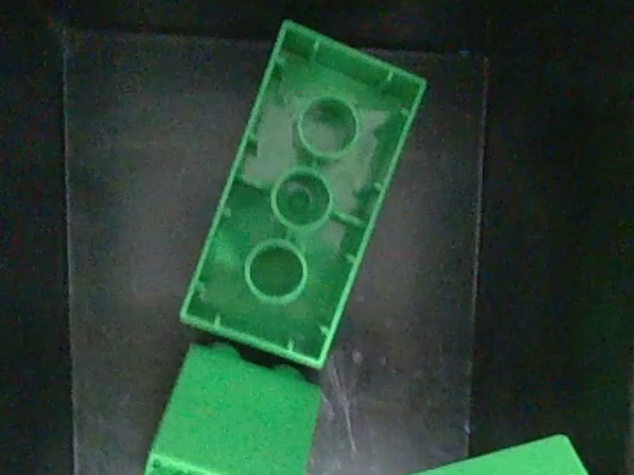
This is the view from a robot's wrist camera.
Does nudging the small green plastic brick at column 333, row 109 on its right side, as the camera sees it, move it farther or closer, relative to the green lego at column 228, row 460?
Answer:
closer
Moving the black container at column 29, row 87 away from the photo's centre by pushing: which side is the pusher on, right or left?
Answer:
right
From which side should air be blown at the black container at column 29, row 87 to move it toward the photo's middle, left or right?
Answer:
left
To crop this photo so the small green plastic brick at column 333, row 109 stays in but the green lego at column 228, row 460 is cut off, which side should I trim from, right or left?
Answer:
left
